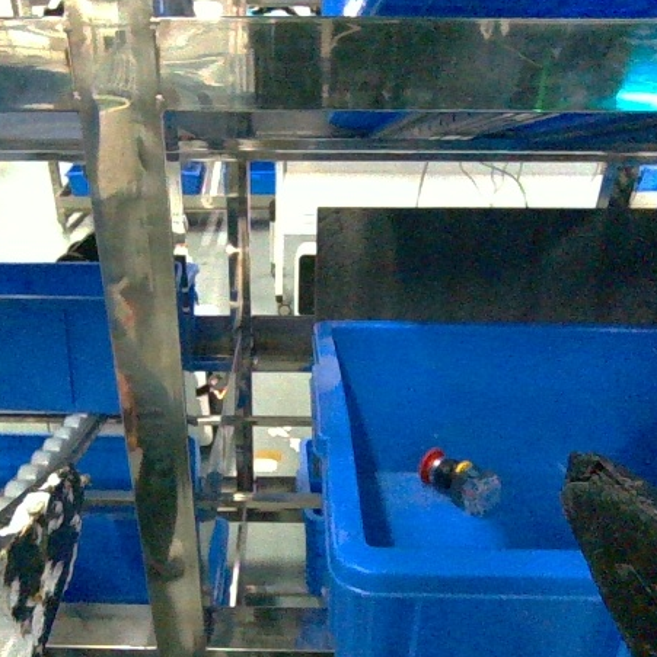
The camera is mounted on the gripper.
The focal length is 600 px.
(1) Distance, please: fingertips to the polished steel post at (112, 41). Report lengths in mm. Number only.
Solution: 212
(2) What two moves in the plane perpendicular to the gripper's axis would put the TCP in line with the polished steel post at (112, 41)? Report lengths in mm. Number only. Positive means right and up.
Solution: (-74, 56)
